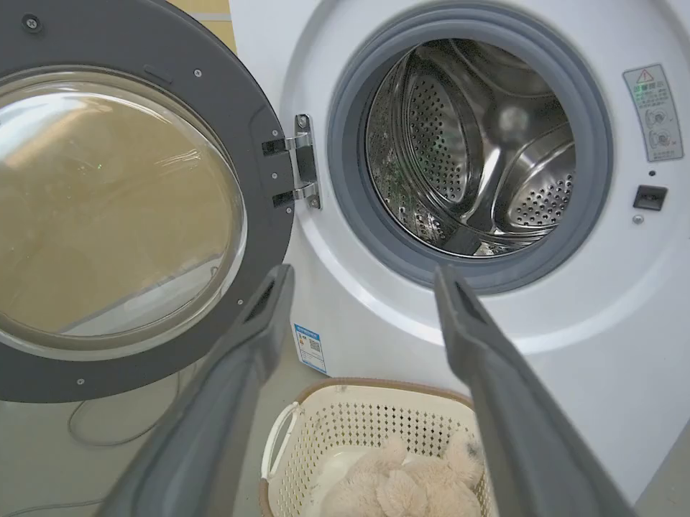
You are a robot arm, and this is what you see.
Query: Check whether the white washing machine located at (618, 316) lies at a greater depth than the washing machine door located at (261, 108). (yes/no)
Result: no
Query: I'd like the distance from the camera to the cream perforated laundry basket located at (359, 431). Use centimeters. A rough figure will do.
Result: 61
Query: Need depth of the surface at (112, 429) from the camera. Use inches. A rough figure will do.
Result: 28
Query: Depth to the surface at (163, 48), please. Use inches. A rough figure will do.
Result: 14
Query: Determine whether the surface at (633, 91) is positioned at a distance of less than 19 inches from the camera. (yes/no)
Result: yes
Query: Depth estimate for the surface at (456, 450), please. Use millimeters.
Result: 499
